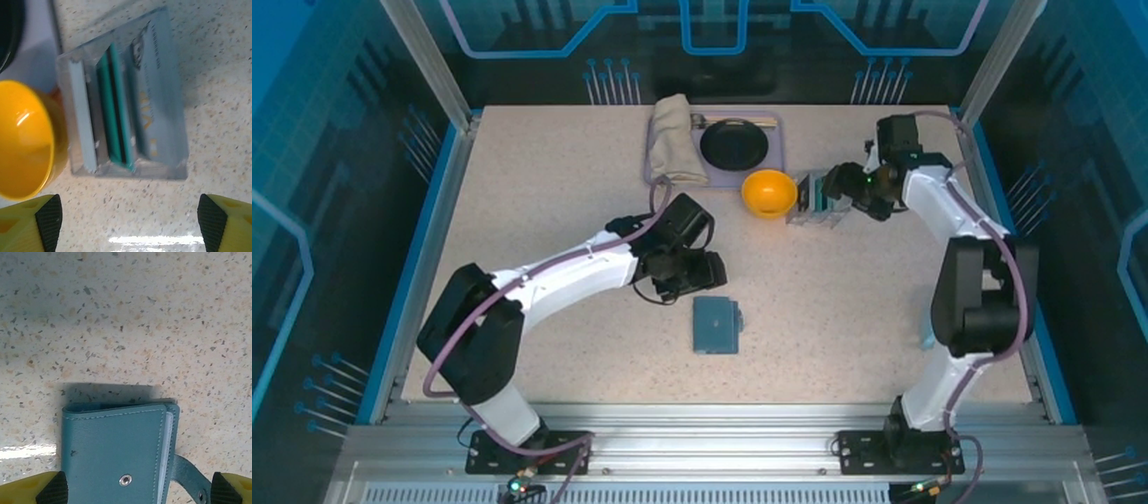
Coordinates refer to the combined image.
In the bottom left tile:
**Is the folded blue card holder at column 116, row 470 leftwards compared to the claw?**
Yes

**How far ahead of the fingertips is the folded blue card holder at column 116, row 470, measured along the gripper's pointing direction?**
5.5 centimetres

